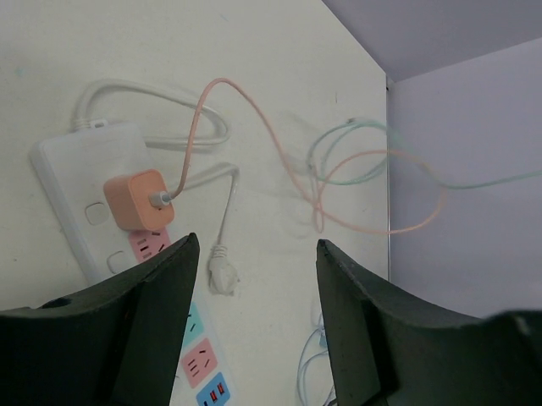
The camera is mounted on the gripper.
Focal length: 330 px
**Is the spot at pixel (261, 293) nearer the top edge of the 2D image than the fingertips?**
no

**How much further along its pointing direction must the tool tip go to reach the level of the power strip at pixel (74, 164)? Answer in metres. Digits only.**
0.091

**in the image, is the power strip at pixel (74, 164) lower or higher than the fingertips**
higher

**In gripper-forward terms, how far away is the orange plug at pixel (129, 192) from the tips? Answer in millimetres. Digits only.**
68

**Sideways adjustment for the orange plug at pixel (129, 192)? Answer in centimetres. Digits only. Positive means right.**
-9.1

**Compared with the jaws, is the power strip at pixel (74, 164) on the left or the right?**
left

